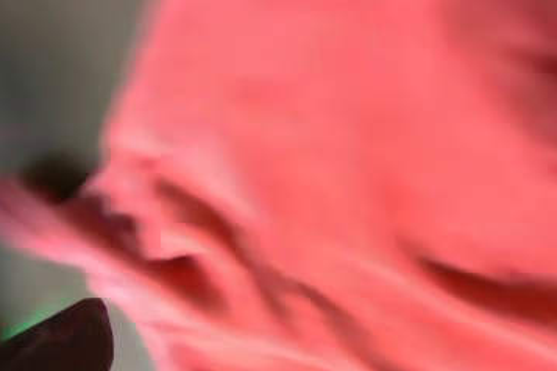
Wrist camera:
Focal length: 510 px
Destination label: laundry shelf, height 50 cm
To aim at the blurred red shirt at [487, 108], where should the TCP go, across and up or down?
right 4.3 cm and up 1.4 cm
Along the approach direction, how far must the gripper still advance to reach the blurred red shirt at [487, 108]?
8.8 cm
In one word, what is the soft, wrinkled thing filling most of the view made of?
Fabric
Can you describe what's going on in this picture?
A blurry close-up shows a large piece of pinkish-red fabric with folds and creases, filling most of the frame. A dark, rounded gripper tip pokes in at the lower left, with a faint green glow beside it. The background is a plain greyish tone.
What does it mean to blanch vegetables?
Boil briefly, then cool in ice water
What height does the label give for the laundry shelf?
The label gives a height of 50 cm.
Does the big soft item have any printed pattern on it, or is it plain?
Plain, with creases and folds
